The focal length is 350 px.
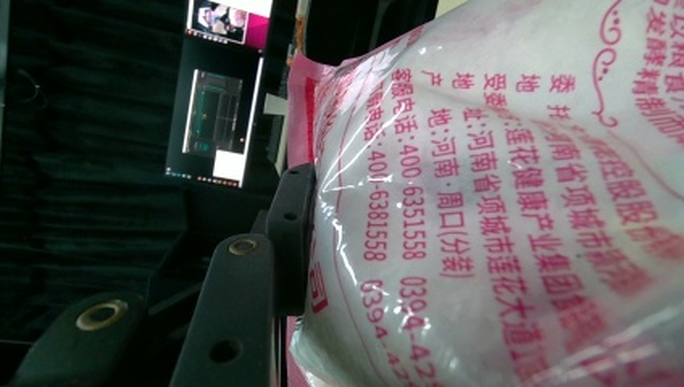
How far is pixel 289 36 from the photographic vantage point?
1.63m

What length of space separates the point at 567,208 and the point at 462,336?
3.6 centimetres

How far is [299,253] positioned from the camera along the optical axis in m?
0.08

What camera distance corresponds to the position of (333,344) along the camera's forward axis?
0.257 ft

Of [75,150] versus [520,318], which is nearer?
[520,318]

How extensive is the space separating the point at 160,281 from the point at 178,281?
8.8cm

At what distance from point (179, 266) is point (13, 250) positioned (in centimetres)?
103.6

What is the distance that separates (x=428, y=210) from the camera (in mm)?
81

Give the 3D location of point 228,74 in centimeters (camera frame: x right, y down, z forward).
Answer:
(-52.6, -54.9, 161.1)

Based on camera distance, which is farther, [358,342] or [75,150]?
[75,150]

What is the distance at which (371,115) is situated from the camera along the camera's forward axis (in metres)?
0.10

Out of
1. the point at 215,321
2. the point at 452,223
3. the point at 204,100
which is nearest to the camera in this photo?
the point at 215,321

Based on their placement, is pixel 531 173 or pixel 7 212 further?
pixel 7 212

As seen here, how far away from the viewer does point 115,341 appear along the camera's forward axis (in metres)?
0.06

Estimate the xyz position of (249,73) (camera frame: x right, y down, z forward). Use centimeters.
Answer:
(-43.1, -56.0, 162.1)

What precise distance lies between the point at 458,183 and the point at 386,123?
0.082 feet

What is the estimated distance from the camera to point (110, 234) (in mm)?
1907

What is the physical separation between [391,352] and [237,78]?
1719 millimetres

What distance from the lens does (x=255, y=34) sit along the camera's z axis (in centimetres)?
161.1

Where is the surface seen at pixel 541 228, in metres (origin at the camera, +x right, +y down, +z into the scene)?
(0.042, 0.007, 0.074)

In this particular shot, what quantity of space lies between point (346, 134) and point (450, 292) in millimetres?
50

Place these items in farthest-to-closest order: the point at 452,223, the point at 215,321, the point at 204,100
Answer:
1. the point at 204,100
2. the point at 452,223
3. the point at 215,321

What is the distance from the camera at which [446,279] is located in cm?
7.2
